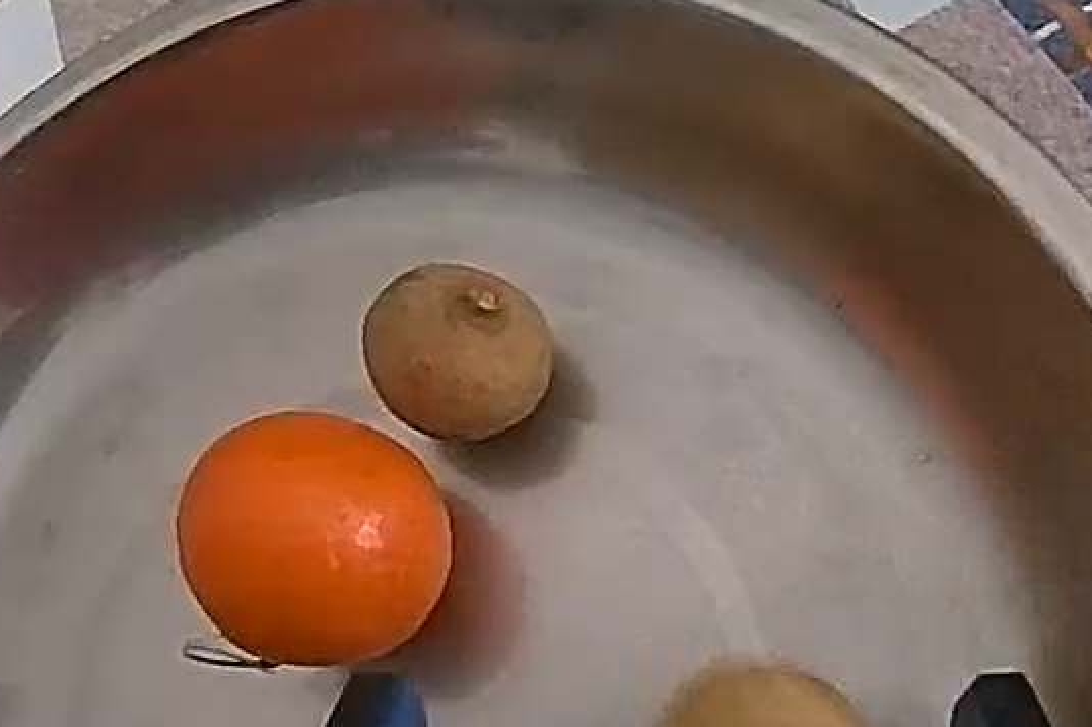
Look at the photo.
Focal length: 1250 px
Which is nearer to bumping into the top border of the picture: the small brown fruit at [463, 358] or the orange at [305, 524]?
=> the small brown fruit
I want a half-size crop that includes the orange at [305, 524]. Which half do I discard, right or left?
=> right
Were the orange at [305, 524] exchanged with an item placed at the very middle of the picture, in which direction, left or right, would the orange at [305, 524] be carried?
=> right
